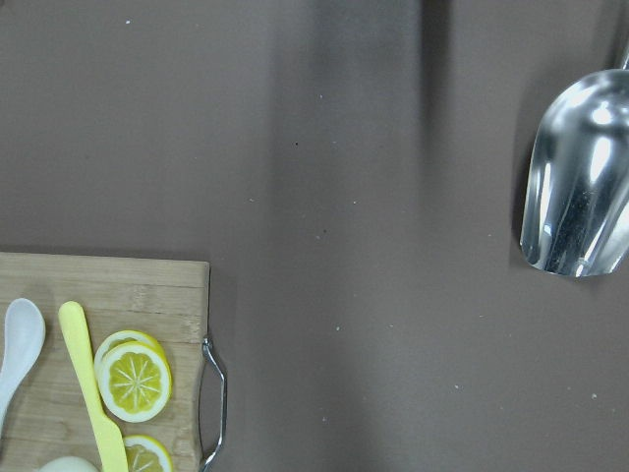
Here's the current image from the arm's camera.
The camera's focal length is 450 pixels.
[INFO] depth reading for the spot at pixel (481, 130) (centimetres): 36
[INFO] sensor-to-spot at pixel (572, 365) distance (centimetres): 35
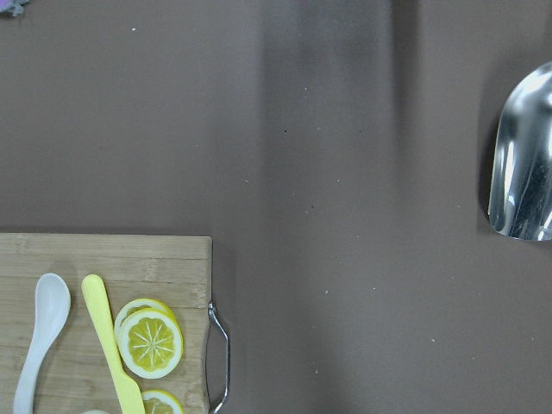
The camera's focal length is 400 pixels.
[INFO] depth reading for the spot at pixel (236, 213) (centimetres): 38
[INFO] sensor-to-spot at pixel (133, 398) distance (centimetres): 36
